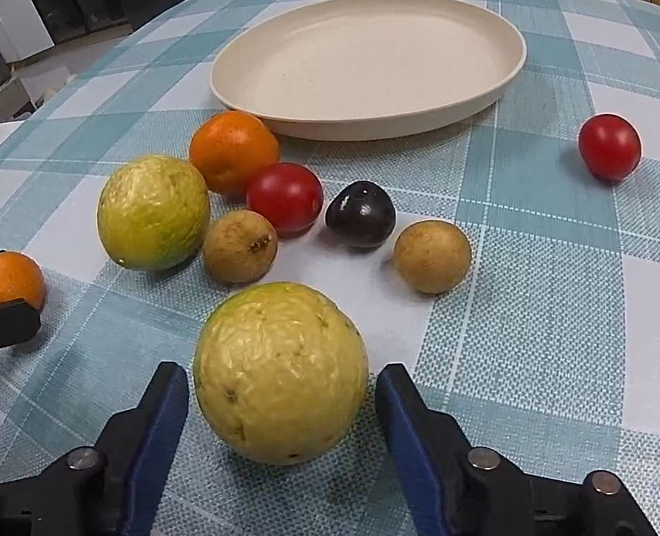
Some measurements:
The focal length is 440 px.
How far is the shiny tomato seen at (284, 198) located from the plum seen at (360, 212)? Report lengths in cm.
3.3 centimetres

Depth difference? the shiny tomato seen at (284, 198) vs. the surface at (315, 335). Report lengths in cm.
7.1 centimetres

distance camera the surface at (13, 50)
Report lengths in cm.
249.9 centimetres

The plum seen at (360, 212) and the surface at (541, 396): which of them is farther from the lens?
the plum seen at (360, 212)

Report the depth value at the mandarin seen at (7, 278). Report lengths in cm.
16.5 centimetres

